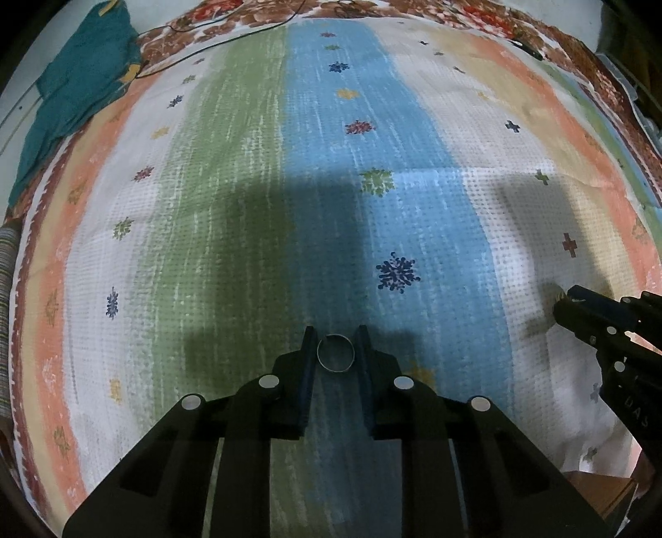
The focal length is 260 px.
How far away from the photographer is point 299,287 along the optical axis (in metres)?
0.130

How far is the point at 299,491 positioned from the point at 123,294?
16.0 centimetres

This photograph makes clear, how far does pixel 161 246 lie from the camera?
13.8cm

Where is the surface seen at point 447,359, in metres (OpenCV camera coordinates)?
(0.057, 0.044, 0.115)

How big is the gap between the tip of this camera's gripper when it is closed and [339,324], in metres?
0.012

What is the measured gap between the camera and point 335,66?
0.663 feet

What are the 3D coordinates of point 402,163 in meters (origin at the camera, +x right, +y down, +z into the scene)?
(0.044, -0.072, 0.152)

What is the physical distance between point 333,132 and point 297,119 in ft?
0.112

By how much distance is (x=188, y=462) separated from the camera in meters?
0.042

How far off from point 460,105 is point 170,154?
0.856ft

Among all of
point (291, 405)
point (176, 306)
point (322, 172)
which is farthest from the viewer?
point (322, 172)

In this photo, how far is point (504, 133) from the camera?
0.161 metres

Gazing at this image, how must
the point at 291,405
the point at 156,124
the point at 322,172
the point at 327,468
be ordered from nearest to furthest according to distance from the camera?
the point at 291,405 → the point at 327,468 → the point at 322,172 → the point at 156,124

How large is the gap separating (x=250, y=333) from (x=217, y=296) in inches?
1.13

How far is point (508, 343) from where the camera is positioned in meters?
0.114

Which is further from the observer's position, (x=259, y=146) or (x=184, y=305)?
(x=259, y=146)

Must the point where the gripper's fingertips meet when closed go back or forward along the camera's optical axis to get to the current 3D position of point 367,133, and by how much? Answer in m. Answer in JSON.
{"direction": "forward", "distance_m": 0.032}

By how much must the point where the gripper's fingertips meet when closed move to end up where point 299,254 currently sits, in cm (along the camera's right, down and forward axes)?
(-1.9, -4.5, 0.6)

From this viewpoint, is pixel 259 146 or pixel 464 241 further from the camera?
pixel 259 146

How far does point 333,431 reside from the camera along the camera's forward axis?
0.344 ft

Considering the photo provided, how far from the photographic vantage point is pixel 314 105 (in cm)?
17.8

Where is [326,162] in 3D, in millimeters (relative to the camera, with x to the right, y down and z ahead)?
(-6, -72, 155)

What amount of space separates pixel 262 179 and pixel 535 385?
21.4 centimetres

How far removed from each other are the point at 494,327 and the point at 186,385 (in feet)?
0.556

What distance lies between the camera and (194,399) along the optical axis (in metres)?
0.064

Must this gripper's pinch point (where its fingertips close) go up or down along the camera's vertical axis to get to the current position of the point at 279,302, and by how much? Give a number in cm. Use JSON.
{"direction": "up", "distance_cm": 2.0}
